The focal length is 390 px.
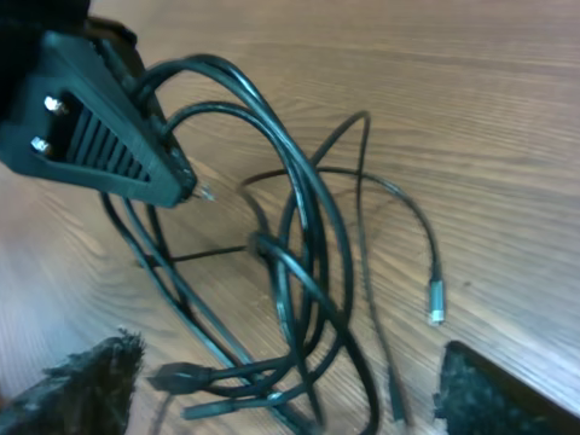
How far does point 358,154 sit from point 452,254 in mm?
139

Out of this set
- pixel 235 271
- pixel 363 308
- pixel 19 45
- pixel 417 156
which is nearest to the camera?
pixel 19 45

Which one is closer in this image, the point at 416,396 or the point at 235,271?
the point at 416,396

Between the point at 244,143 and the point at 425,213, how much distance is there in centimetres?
24.6

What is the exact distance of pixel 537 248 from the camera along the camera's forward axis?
26.2 cm

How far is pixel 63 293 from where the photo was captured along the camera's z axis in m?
0.496

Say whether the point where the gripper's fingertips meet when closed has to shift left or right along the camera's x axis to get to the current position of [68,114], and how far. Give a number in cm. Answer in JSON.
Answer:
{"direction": "left", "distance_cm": 9.5}

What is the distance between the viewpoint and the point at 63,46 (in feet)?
0.501

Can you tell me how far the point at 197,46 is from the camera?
2.250 ft

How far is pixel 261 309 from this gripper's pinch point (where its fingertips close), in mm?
252

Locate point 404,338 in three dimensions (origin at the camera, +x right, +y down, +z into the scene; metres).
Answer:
(0.080, 0.085, 0.273)

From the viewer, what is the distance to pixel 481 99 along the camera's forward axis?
344mm

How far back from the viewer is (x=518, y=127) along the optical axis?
0.313 m

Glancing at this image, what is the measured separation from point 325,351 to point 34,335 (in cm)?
38.9

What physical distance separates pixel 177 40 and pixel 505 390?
2.660 ft

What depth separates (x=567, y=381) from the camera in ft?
0.720

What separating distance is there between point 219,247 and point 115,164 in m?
0.236

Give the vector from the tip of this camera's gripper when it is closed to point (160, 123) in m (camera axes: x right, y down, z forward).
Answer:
(-0.059, -0.077, 0.082)

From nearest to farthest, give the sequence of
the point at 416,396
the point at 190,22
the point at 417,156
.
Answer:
1. the point at 416,396
2. the point at 417,156
3. the point at 190,22

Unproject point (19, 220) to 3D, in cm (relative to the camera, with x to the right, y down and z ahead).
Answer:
(-46.1, 0.5, 66.7)

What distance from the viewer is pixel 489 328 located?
251 millimetres

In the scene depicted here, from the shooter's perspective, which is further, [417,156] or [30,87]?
[417,156]

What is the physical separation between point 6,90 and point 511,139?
1.084ft

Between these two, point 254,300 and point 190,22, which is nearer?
point 254,300

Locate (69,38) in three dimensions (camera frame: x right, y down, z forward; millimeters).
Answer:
(-88, -72, 156)

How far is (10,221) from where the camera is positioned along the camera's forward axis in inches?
26.88

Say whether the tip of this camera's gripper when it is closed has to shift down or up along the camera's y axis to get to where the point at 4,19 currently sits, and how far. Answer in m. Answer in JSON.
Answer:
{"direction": "up", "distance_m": 0.105}
